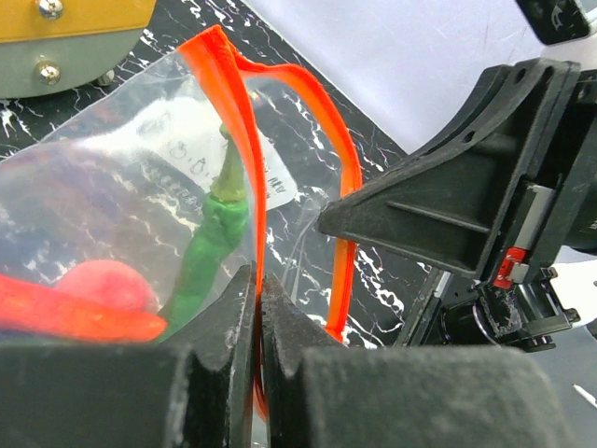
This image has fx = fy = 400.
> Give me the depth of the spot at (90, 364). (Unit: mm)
Around 33 mm.
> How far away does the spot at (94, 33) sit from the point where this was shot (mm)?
373 mm or so.
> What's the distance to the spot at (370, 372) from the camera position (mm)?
Its depth is about 34 mm.
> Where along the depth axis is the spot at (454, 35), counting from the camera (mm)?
600 mm.
